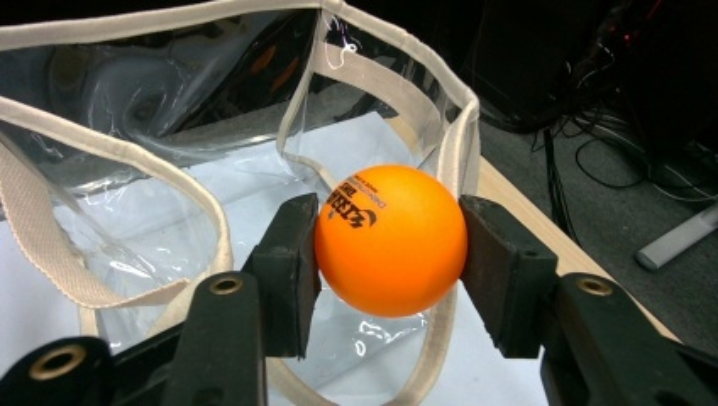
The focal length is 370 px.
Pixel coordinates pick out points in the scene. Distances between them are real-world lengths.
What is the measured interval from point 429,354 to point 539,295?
3.10 inches

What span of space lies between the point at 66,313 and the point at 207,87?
213 mm

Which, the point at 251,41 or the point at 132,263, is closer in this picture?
the point at 251,41

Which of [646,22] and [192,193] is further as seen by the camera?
[646,22]

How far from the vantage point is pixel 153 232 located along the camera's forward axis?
34.5 centimetres

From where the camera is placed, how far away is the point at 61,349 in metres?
0.055

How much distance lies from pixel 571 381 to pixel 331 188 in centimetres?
34.0

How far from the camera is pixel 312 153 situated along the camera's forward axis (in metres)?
0.432

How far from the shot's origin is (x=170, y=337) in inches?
2.59

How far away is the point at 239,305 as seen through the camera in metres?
0.062

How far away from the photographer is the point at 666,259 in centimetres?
113.7

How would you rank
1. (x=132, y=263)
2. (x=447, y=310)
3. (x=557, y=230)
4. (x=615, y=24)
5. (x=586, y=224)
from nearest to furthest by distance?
(x=447, y=310)
(x=132, y=263)
(x=557, y=230)
(x=586, y=224)
(x=615, y=24)

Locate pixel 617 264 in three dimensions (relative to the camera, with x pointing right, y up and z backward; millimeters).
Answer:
(818, -197, -1155)

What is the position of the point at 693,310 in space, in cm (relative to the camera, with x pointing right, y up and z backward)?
(98.3, -31.7, -107.3)

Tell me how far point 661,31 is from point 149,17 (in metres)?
1.739

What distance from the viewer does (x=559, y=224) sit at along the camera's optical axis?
4.061ft

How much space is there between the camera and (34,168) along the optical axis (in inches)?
7.49

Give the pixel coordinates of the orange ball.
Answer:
(390, 237)
